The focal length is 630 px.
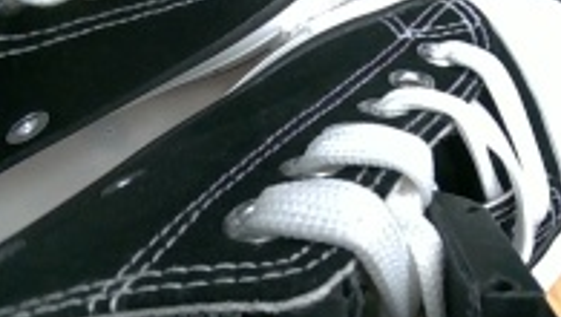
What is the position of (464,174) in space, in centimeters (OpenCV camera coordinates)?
(4.0, 0.3, 13.1)

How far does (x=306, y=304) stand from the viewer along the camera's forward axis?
78 mm

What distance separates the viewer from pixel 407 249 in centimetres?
8.9

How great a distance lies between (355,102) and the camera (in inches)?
4.86

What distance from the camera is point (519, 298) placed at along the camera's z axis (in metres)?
0.073

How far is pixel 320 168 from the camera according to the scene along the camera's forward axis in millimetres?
102

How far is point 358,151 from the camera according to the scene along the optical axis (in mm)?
102

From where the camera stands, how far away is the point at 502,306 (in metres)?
0.073

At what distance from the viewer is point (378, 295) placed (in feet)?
0.287

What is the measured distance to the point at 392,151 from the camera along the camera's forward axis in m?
0.103
